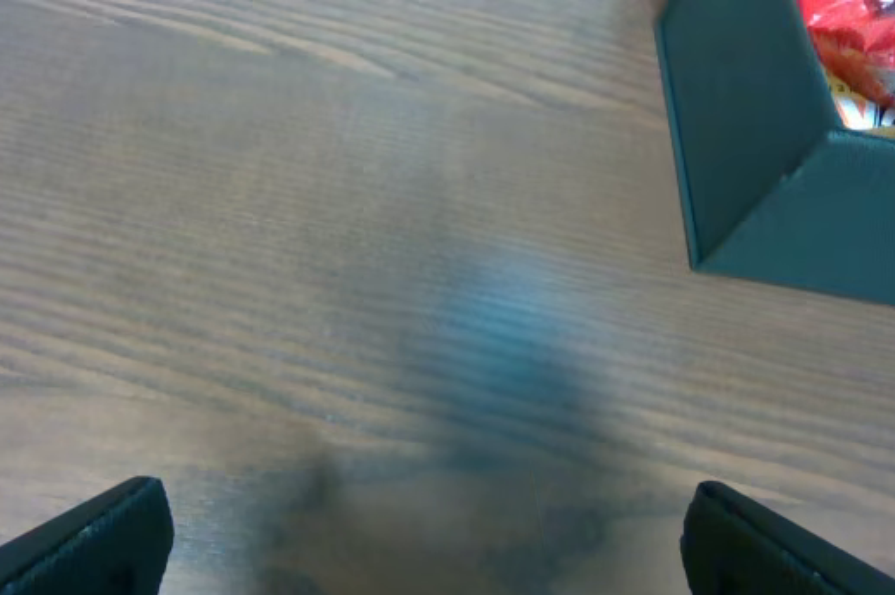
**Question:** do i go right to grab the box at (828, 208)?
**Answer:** yes

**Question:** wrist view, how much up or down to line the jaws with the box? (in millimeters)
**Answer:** up 19 millimetres

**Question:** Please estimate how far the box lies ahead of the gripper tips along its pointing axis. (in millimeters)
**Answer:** about 121 millimetres

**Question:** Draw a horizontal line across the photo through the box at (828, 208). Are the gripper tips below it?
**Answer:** yes

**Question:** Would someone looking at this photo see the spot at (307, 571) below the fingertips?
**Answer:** yes

